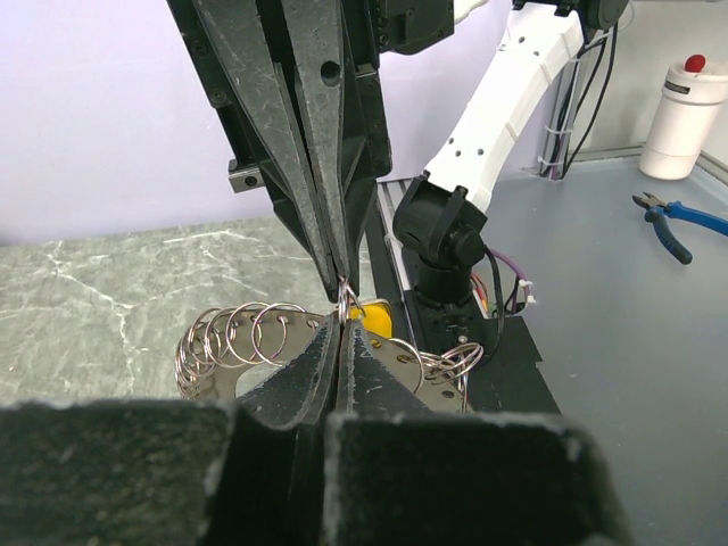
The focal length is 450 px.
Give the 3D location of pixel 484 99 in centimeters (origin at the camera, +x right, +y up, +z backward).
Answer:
(11.7, 17.0, -42.8)

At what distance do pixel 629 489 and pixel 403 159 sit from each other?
553 millimetres

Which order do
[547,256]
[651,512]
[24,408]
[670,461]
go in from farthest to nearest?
[547,256], [670,461], [651,512], [24,408]

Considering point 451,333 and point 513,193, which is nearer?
point 451,333

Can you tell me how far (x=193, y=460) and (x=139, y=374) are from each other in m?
0.523

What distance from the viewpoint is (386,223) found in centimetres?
67.7

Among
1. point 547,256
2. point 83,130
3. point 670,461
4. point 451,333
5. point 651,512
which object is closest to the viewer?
point 651,512

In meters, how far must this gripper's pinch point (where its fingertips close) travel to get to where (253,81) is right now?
0.091

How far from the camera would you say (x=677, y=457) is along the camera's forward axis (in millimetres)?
374

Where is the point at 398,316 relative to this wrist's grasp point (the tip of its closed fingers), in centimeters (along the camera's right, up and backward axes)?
(4.9, -3.1, -38.4)

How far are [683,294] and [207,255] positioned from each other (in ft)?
2.030

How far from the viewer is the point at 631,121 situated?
31.54 inches

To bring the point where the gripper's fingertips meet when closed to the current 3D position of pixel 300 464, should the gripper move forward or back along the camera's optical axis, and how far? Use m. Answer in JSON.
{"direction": "back", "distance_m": 0.099}

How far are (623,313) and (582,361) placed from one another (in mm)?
95

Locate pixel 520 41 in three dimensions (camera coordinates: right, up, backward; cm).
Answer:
(15.0, 22.2, -41.8)

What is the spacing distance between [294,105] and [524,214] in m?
0.572

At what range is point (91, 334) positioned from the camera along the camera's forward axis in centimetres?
54.1

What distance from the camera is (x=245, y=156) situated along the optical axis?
0.210 meters

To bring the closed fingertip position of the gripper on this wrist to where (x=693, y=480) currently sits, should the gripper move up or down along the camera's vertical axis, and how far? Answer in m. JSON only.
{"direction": "down", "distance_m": 0.150}

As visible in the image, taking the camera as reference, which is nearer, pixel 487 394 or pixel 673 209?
pixel 487 394

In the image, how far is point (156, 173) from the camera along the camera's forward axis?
2.302 ft

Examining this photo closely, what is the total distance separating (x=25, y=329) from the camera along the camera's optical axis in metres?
0.556

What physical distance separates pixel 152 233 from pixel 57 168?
17.1 cm

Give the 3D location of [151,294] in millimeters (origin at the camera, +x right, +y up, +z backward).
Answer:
(-282, -24, -593)

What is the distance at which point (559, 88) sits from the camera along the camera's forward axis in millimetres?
662

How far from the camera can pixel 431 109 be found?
0.693 metres

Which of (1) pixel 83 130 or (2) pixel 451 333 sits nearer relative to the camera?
(2) pixel 451 333
